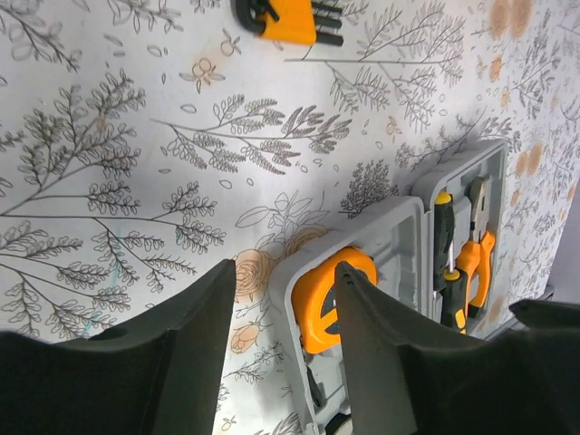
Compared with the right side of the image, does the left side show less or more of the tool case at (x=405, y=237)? less
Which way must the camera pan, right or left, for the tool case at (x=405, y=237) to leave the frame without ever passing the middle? left
